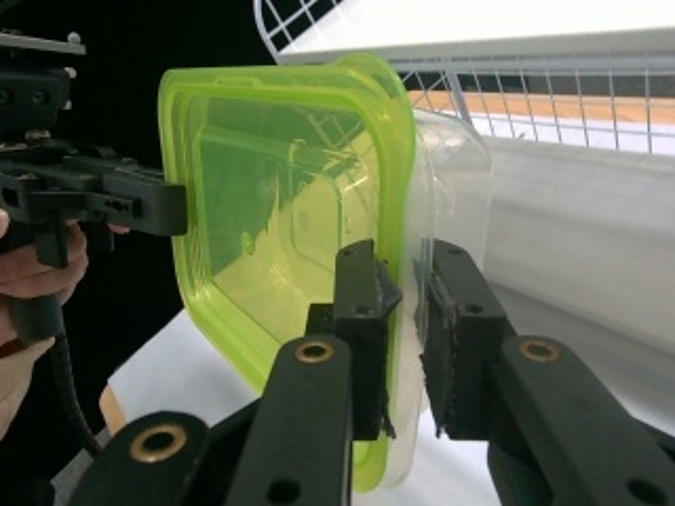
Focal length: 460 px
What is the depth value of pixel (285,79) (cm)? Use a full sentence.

Pixel (285,79) appears at a camera distance of 13.8 cm.

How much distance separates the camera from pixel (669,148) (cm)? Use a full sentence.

The estimated depth of pixel (669,148) from the camera is 35.4 cm.

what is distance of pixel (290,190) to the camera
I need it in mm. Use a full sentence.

The camera is separated from pixel (290,190) by 178 mm.

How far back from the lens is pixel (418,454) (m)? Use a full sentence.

Measured from the camera, pixel (418,454) is 0.300 m away.

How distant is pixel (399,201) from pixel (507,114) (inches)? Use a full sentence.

The 3D distance between pixel (507,114) and pixel (399,201) comes to 17.9 in.

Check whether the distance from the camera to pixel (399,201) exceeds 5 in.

No

